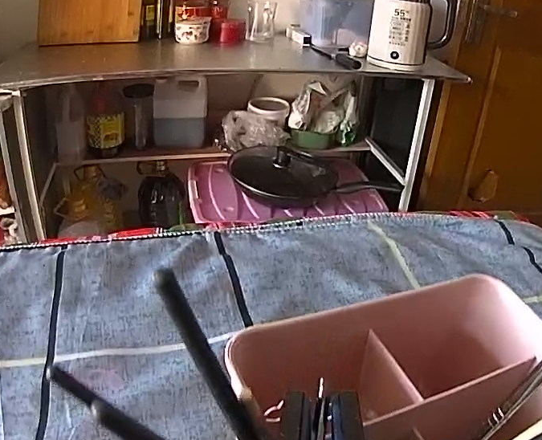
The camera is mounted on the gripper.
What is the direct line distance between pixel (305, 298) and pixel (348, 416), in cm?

32.5 cm

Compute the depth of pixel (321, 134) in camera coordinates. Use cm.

150.3 cm

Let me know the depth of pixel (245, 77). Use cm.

153.2 cm

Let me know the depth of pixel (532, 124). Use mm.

1451 mm

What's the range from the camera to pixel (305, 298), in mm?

426 mm

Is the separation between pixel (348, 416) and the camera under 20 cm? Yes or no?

Yes

